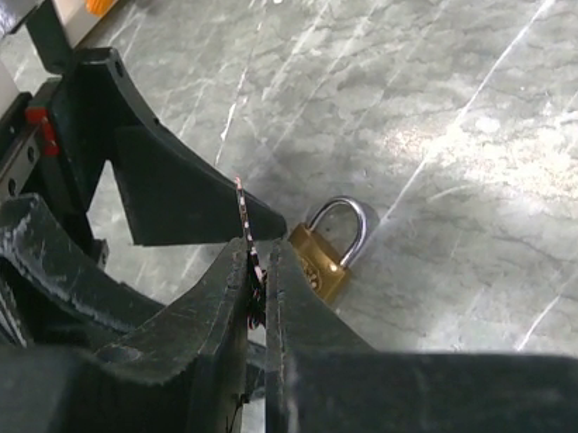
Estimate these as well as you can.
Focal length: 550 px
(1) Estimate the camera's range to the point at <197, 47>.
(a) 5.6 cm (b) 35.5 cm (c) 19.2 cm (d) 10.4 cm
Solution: (b)
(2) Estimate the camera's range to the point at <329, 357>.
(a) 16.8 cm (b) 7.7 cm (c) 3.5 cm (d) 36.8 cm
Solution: (c)
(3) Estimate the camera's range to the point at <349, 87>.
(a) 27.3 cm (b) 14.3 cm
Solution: (a)
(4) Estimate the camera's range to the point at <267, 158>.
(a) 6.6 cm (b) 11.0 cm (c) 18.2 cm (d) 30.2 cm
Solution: (d)
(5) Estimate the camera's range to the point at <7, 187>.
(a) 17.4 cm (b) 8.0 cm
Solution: (a)
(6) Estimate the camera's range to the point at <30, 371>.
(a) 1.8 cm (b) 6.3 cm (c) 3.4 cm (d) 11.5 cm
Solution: (c)
